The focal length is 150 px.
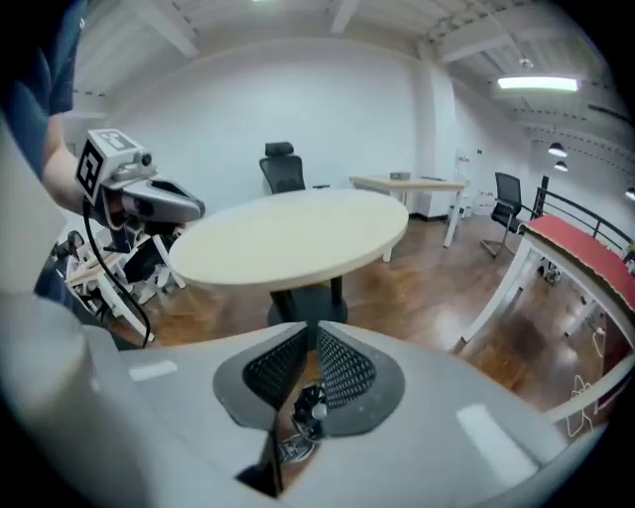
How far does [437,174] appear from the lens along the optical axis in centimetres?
154.8

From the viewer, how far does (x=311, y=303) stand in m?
1.011

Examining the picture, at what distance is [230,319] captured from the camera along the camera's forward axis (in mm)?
913

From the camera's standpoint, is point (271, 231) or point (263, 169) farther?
point (263, 169)

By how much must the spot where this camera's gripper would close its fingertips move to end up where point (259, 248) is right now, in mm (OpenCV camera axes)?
(-127, -60, 226)

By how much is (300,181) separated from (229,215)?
3.567ft

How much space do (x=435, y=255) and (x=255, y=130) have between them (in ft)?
7.415

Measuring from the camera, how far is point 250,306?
1.023m

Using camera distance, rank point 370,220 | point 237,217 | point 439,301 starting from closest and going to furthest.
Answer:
point 370,220, point 237,217, point 439,301

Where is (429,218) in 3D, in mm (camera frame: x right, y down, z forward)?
(1681, -493, 1928)

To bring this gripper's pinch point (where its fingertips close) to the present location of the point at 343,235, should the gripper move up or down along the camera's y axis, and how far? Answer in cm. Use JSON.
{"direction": "up", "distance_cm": 8.9}

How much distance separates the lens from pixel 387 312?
0.869 metres

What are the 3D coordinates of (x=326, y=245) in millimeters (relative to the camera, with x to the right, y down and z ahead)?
(19, -12, 309)

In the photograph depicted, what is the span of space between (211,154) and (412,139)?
2.478m

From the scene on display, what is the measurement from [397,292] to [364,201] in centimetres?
75.1

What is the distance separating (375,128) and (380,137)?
4.91 inches

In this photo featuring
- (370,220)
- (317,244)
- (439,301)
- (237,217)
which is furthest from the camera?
(439,301)

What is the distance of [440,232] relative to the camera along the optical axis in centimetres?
164.7

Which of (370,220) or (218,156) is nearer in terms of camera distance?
(370,220)

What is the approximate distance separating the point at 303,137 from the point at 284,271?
171.6 cm

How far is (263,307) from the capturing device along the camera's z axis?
1.010 m

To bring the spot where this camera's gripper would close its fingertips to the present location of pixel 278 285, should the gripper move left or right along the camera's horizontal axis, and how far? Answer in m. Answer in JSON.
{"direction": "left", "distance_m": 0.058}

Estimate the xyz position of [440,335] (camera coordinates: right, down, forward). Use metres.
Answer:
(0.694, 0.479, 0.641)

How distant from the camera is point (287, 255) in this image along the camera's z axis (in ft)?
0.964

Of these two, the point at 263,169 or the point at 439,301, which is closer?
the point at 439,301

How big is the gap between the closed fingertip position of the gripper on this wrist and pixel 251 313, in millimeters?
1046

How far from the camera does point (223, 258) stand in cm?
30.7
